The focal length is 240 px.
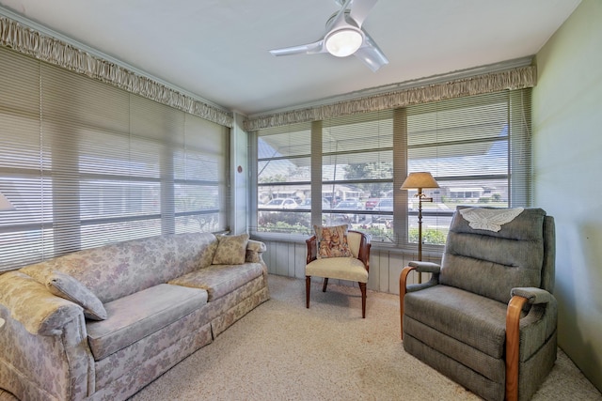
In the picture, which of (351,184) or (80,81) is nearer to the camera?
(80,81)

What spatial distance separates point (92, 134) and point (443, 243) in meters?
3.76

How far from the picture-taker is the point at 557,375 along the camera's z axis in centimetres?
165

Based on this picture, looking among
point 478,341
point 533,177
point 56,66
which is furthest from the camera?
point 533,177

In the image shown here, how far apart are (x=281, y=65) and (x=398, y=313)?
2826mm

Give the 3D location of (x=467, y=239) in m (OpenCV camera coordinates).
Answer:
(1.42, 0.33, 2.08)

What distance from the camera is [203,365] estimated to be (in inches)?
70.4

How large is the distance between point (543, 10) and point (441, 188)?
1.64 meters

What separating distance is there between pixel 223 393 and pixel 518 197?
3166mm

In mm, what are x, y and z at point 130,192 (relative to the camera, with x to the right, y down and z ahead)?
(-1765, -78, 2527)

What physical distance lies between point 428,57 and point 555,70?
0.98m

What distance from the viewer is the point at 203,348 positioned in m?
1.99

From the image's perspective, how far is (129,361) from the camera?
4.94 ft

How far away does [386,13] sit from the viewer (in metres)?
1.77

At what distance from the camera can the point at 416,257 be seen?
2902 millimetres

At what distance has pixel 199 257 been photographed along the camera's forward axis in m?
2.72

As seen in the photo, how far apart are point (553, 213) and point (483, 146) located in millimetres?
948

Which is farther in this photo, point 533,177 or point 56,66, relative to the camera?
point 533,177

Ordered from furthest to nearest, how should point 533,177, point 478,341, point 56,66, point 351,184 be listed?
point 351,184, point 533,177, point 56,66, point 478,341

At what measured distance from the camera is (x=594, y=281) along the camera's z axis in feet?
5.20

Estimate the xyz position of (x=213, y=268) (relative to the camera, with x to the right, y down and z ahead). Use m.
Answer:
(-0.95, 0.74, 2.66)

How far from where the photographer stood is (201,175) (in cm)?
335

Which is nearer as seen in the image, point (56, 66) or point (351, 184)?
point (56, 66)
